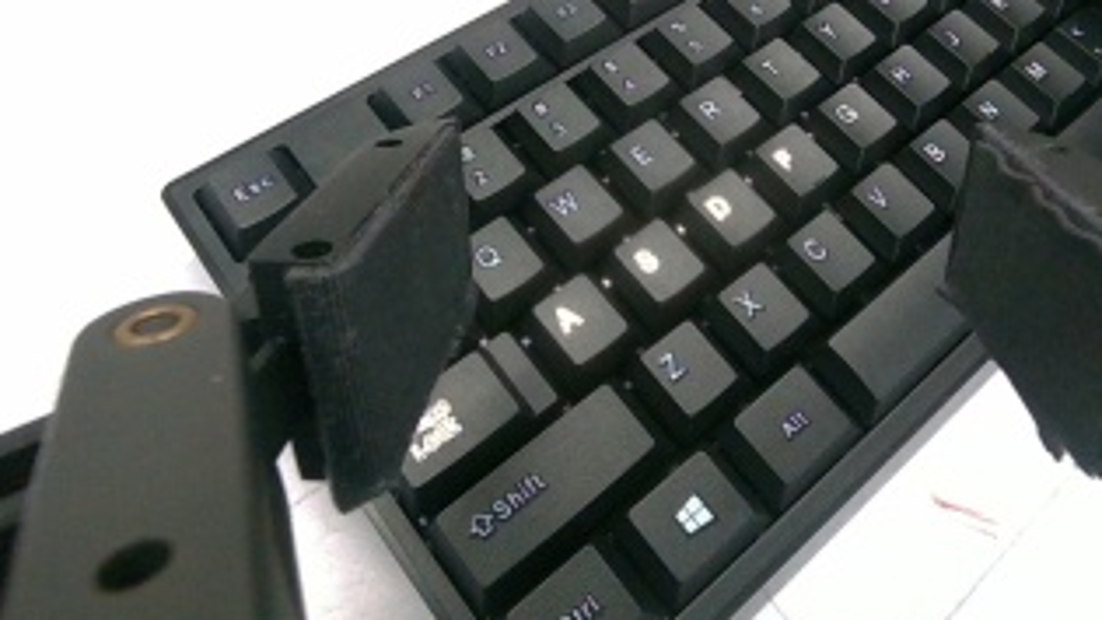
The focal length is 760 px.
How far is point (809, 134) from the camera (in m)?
0.17
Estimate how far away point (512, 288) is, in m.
0.14
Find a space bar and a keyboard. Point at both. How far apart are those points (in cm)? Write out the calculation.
Space bar: at (904, 331), depth ≈ 14.4 cm
Keyboard: at (718, 99), depth ≈ 16.3 cm
Gap across the image ≈ 5.8 cm
Depth gap = 16.3 − 14.4 = 1.9 cm
Total distance = √(gap across the image² + depth gap²) = √(5.8² + 1.9²) = 6.1 cm
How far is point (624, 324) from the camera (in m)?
0.14
